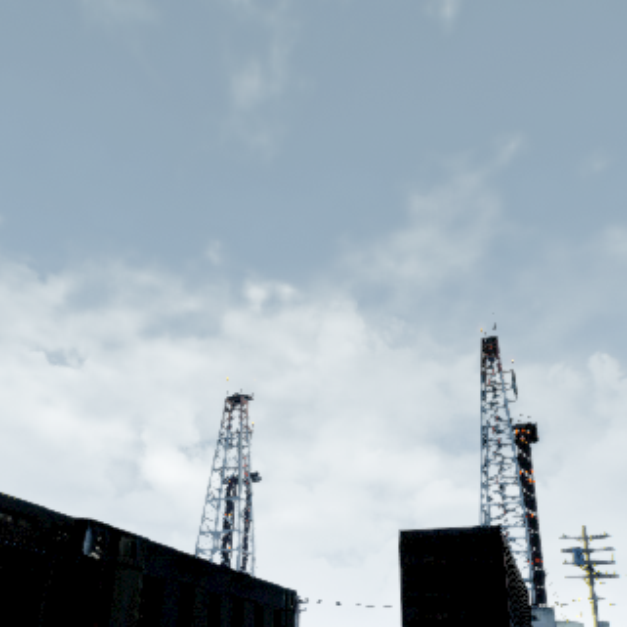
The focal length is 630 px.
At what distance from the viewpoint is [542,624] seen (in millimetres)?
45124

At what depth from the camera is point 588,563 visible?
95.4 ft

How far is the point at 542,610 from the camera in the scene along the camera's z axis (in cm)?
4564

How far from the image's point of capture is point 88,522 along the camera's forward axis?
9.82 feet

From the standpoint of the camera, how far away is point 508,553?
17083 mm
